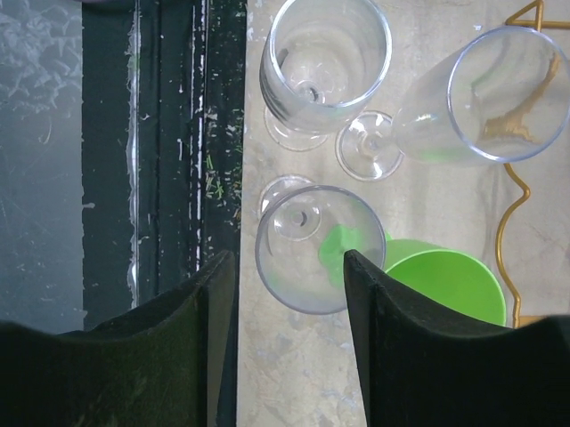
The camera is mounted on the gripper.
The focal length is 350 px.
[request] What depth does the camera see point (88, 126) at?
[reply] The depth is 32.3 cm.
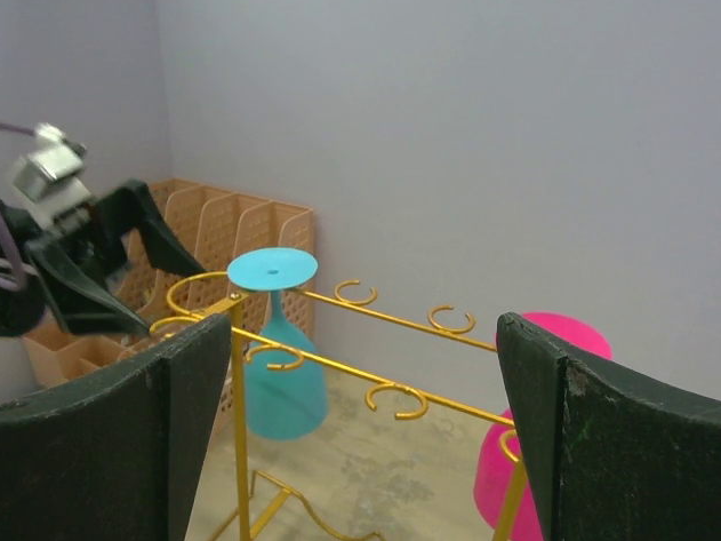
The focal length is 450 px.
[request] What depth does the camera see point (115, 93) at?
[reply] The depth is 73.7 cm.
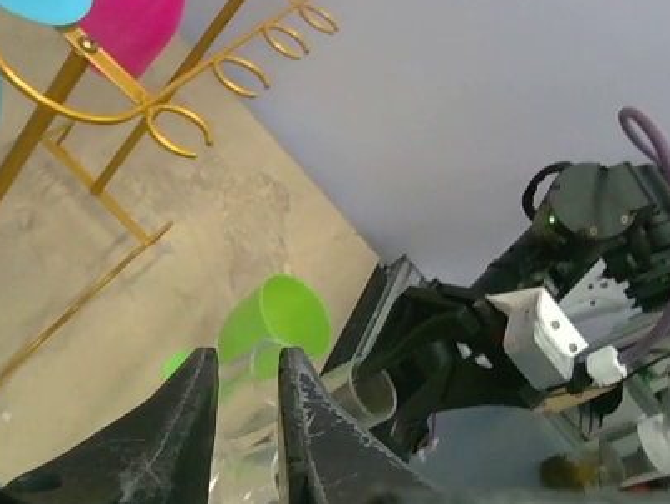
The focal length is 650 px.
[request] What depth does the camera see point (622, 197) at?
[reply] The depth is 44.4 cm.
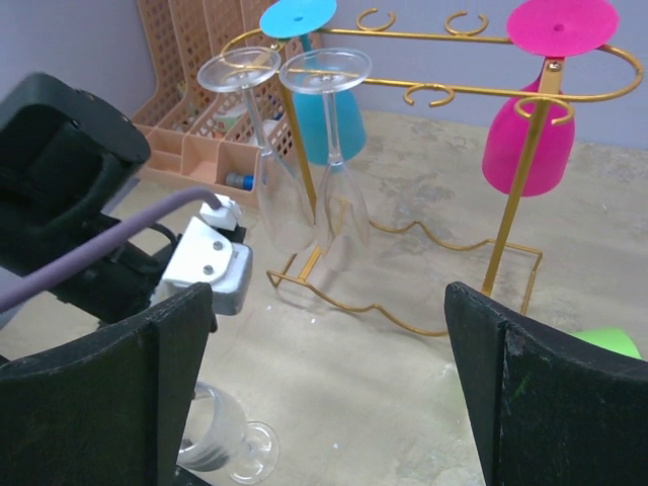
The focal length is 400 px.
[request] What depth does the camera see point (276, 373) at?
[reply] The depth is 52.4 cm.
